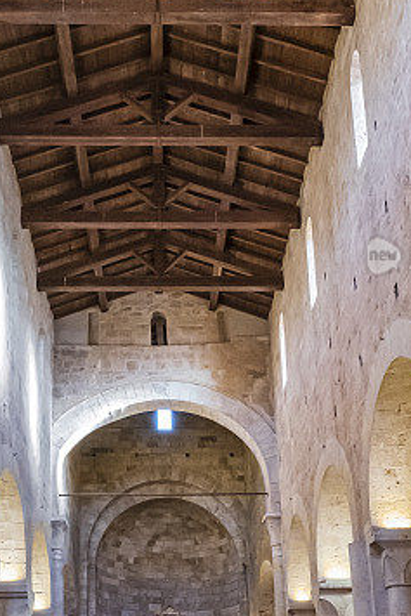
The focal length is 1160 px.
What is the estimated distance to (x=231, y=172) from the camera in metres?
22.3

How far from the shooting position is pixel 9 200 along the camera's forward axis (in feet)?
67.7

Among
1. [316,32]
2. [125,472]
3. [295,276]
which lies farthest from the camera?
[125,472]

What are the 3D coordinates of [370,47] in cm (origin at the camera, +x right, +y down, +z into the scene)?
(212, -335, 1489)

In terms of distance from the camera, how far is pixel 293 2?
631 inches

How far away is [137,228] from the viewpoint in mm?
24157

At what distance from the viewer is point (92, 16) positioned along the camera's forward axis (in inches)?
632

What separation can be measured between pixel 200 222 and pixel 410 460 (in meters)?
9.00

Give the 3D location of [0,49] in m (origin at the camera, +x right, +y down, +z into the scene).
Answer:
(-3.20, -4.04, 18.00)

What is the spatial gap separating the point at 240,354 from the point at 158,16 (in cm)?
1297

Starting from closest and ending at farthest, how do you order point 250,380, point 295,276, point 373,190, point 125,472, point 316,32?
1. point 373,190
2. point 316,32
3. point 295,276
4. point 250,380
5. point 125,472

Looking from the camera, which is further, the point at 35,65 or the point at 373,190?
the point at 35,65

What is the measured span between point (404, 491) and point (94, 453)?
2096 centimetres

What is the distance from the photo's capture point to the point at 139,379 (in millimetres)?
27701

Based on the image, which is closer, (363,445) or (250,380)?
(363,445)

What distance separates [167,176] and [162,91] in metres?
3.32

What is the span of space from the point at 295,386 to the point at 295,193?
379 cm

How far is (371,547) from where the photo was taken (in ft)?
49.4

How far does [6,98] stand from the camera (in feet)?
62.9

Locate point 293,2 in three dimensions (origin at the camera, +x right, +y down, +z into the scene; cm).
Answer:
(123, -424, 1603)

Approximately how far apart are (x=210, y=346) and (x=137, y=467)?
27.3ft

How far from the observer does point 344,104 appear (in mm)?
17247

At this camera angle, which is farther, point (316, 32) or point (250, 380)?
point (250, 380)
